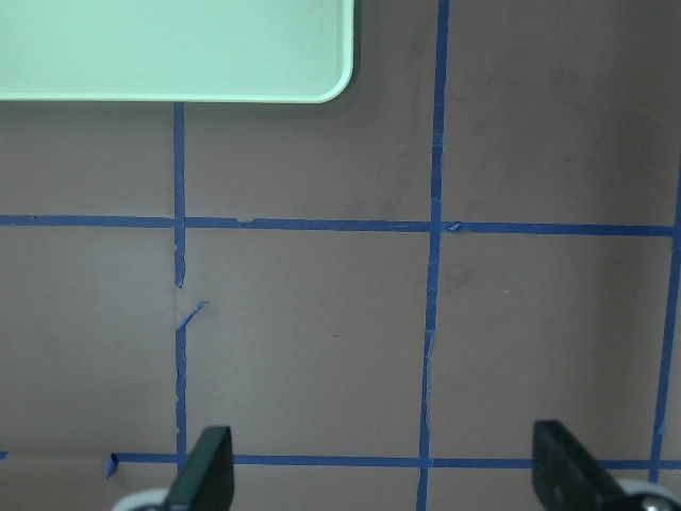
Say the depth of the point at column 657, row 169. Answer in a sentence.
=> In this image, the depth of the point at column 657, row 169 is roughly 46.6 cm.
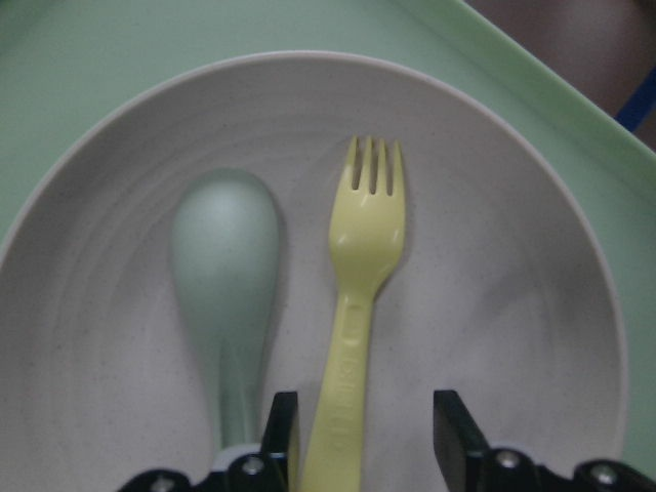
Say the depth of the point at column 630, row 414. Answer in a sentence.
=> In this image, the depth of the point at column 630, row 414 is roughly 17.7 cm.
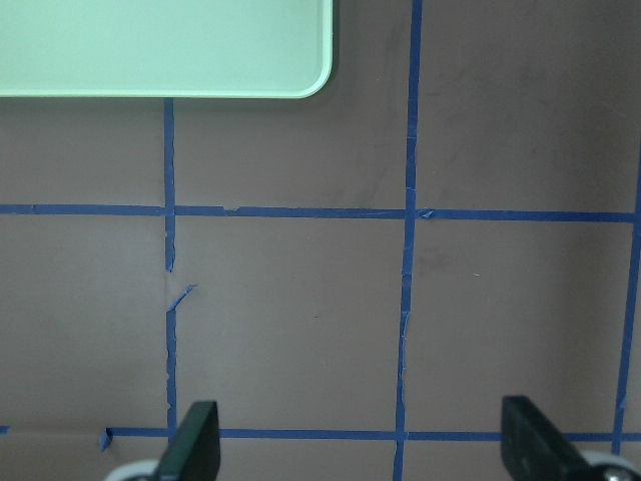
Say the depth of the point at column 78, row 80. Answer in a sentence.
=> In this image, the depth of the point at column 78, row 80 is roughly 45.2 cm.
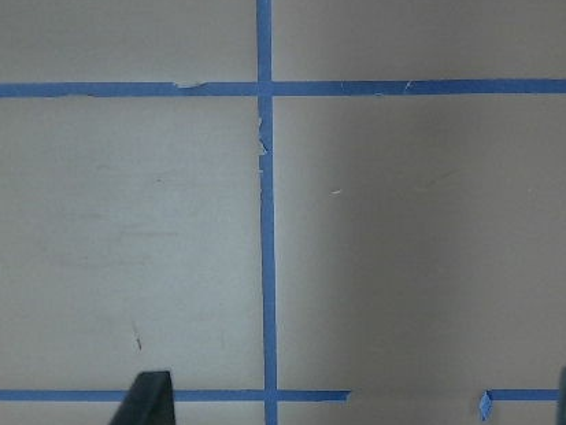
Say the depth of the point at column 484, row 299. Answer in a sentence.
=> In this image, the depth of the point at column 484, row 299 is roughly 47.2 cm.
